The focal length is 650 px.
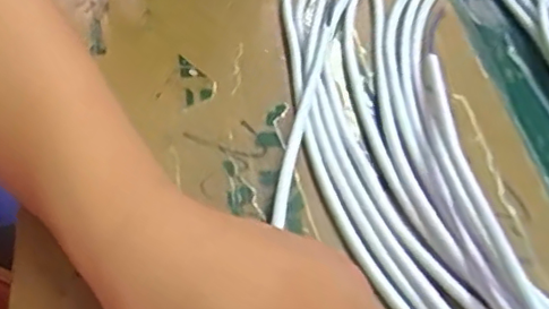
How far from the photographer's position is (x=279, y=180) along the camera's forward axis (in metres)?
0.34

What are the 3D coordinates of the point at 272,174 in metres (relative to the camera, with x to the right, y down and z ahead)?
(-0.003, 0.010, 0.342)

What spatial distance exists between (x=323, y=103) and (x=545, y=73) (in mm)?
130

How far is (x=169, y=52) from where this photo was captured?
391 millimetres

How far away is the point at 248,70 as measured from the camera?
386mm

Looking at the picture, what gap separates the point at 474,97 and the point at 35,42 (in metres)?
0.24

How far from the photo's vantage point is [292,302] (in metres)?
0.21

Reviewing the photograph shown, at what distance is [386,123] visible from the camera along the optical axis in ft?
1.20

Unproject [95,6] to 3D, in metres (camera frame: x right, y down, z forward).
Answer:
(-0.117, -0.097, 0.405)

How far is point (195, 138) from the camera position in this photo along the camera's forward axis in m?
0.35

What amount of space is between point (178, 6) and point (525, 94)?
8.28 inches

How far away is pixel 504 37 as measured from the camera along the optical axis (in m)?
0.43

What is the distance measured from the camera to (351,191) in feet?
1.11

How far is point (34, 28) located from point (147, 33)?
137mm

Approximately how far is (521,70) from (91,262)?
0.28 m

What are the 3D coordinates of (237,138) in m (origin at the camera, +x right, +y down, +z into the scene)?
(-0.022, -0.009, 0.353)

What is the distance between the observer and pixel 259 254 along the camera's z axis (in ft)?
0.74
